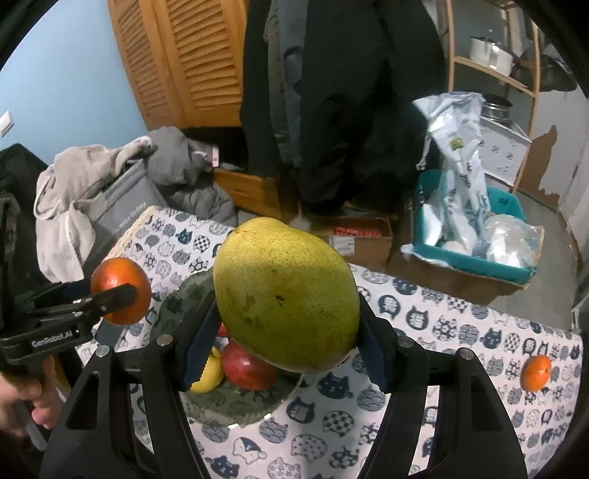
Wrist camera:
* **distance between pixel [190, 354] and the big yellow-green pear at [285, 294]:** 4.2 cm
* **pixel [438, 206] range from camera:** 43.5 cm
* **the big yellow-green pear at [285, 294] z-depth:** 8.1 cm
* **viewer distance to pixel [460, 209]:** 38.9 cm
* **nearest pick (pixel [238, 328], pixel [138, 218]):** pixel [238, 328]
